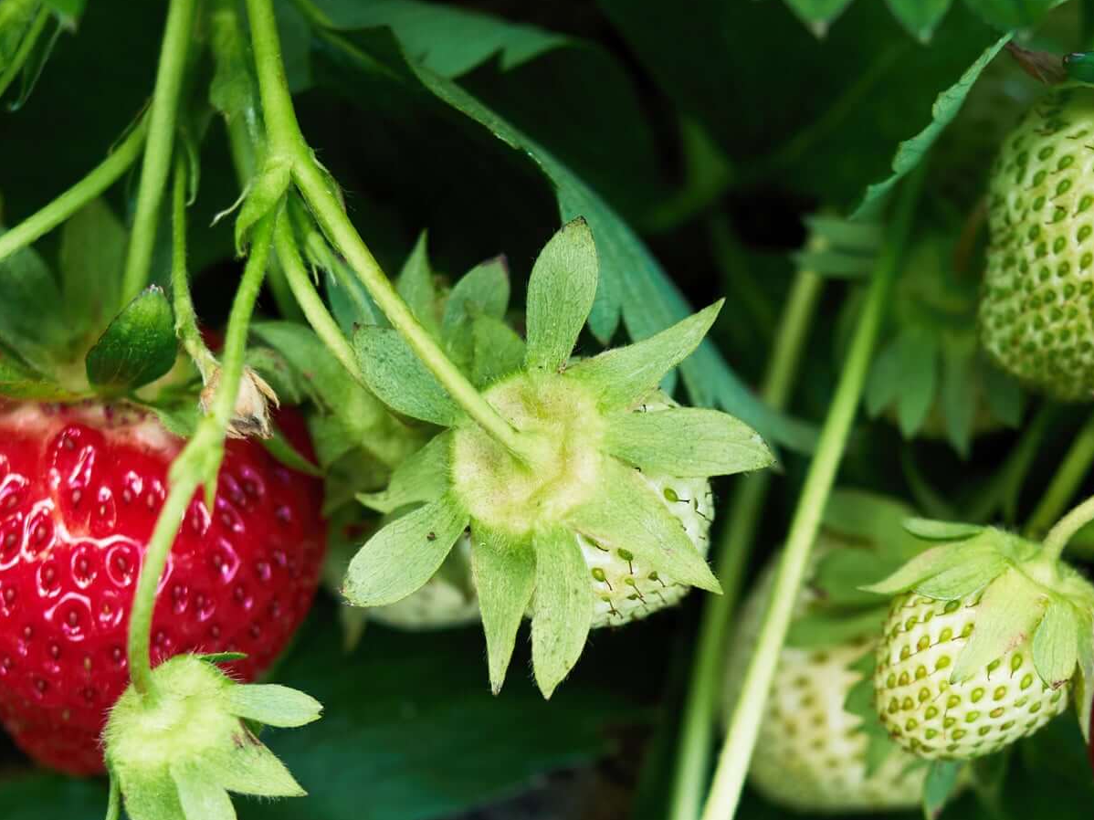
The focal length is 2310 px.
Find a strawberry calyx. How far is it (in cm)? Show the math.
Pixel: (561, 476)
Endpoints: (488, 673), (714, 304)
Apparent size = sqrt((714 - 488)^2 + (673 - 304)^2) = 433 px
Physical size ≈ 3.2 cm
Distance from the camera = focal length * physical size / apparent size = 2310 * 3.2 / 433 = 17.1 cm
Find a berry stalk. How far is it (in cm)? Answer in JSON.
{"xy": [340, 222], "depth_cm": 16.6}
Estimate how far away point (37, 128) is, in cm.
21.3
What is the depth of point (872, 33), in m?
0.223
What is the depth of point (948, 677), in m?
0.177
